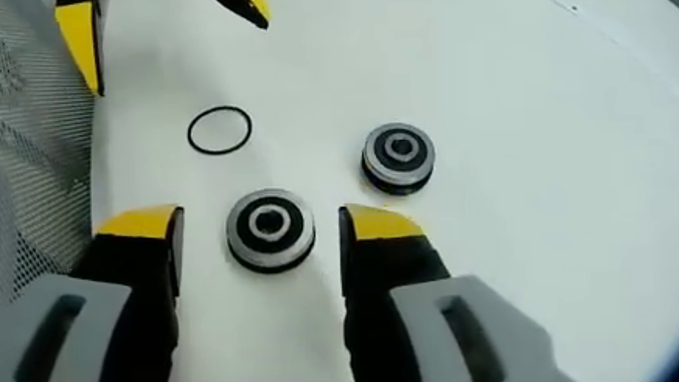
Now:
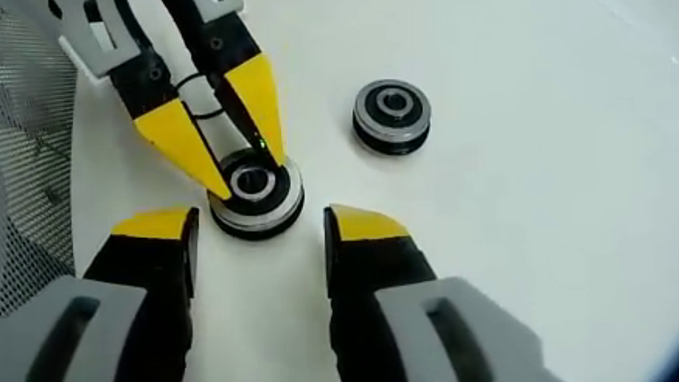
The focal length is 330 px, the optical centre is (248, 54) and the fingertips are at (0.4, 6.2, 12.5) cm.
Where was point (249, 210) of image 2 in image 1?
[266, 248]
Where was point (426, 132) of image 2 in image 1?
[429, 174]
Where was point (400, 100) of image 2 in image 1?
[406, 144]
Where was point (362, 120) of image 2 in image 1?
[371, 163]
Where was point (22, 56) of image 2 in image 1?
[39, 84]
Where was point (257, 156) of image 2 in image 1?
[273, 197]
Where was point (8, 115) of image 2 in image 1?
[28, 141]
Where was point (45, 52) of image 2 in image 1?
[62, 80]
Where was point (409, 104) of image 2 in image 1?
[415, 149]
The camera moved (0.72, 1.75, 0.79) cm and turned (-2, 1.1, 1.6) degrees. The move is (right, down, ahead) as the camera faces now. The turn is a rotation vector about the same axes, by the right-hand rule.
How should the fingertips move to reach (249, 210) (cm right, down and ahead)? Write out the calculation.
In image 1: (266, 248)
Lens distortion: too large to triangulate
Depth: about 12.5 cm
Right of the camera: about 0.1 cm
Down from the camera: about 6.4 cm
From the fingertips = (right, down, depth) - fingertips = (0.1, 6.4, 12.5) - (0.4, 6.2, 12.5) = (-0.3, 0.2, 0.0) cm
Would the fingertips close on that exact spot? yes
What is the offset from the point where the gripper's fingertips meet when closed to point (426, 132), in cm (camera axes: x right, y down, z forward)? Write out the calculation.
In image 1: (429, 174)
Lens distortion: too large to triangulate
Depth: about 14.8 cm
Right of the camera: about 9.1 cm
Down from the camera: about 4.0 cm
From the fingertips = (right, down, depth) - fingertips = (9.1, 4.0, 14.8) - (0.4, 6.2, 12.5) = (8.7, -2.2, 2.3) cm
Would the fingertips close on that exact spot? no
